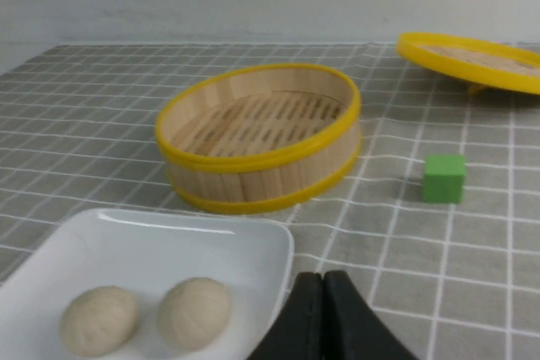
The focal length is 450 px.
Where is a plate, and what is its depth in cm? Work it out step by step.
Location: (136, 250)
Opposite edges: (4, 284), (286, 284)
Size in pixels = 286 − 4 = 282 px
True size ≈ 23.8 cm
Depth = focal length × true size ÷ size in pixels = 450 × 23.8 ÷ 282 = 38.0 cm
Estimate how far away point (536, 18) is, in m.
0.691
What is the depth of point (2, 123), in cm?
72.2
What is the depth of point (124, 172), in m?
0.548
